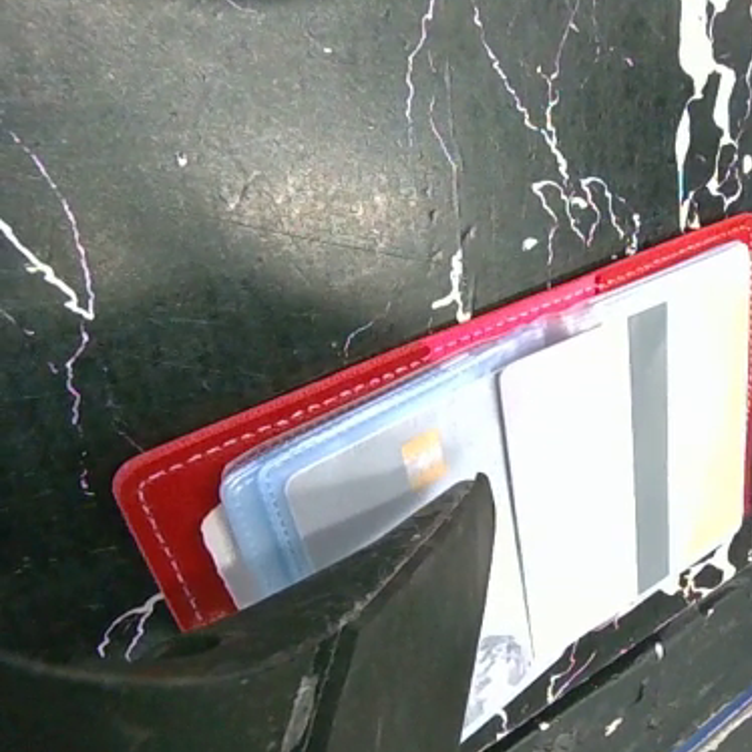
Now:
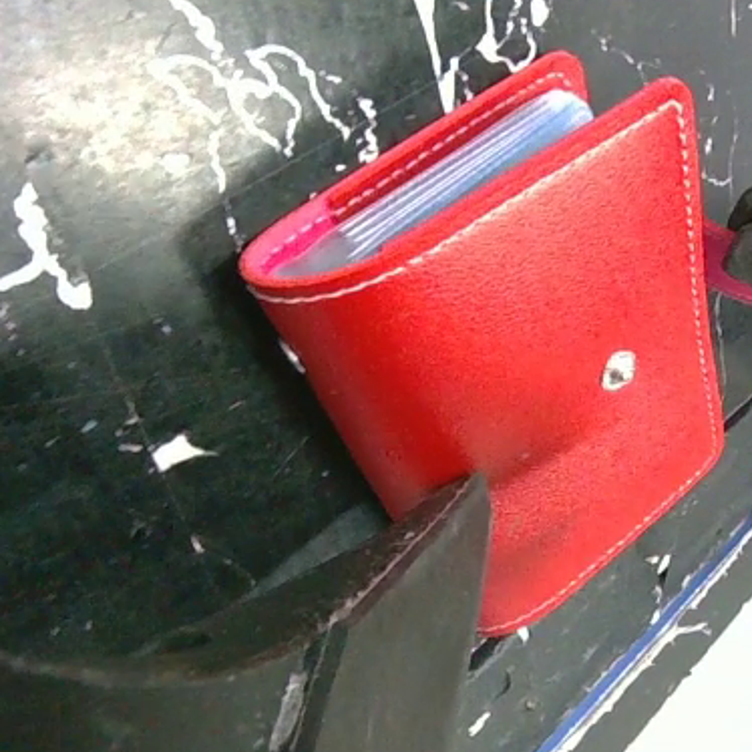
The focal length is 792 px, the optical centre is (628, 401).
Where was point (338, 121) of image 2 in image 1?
[619, 227]
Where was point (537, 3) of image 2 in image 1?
[747, 158]
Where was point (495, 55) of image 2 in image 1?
[716, 191]
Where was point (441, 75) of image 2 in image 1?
[682, 202]
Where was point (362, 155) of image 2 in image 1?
[628, 250]
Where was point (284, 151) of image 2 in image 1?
[586, 243]
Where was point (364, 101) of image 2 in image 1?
[635, 215]
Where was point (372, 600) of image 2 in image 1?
on the gripper
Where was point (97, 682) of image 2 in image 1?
on the gripper
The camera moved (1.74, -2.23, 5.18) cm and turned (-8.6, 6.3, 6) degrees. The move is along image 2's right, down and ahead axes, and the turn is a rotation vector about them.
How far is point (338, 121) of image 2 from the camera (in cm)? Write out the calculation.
In image 1: (619, 227)
Lens distortion: small
Without the rotation = (619, 227) rotated by (8.6, -6.3, -6) degrees = (503, 102)
Parallax in x = 503 - 338 = 165 px
Pixels from centre = 503 - 628 = -125 px
Depth = (focal length * move right - pixels from centre * move ahead) / parallax = (792 * 1.74 - (-125) * 5.18) / 165 = (1378.08 - (-647.5)) / 165 = 2025.58 / 165 = 12.3 cm
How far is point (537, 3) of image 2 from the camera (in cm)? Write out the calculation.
In image 1: (747, 158)
Lens distortion: small
Without the rotation = (747, 158) rotated by (8.6, -6.3, -6) degrees = (630, 16)
Parallax in x = 630 - 537 = 93 px
Pixels from centre = 630 - 628 = 2 px
Depth = (focal length * move right - pixels from centre * move ahead) / parallax = (792 * 1.74 - 2 * 5.18) / 93 = (1378.08 - 10.36) / 93 = 1367.72 / 93 = 14.7 cm
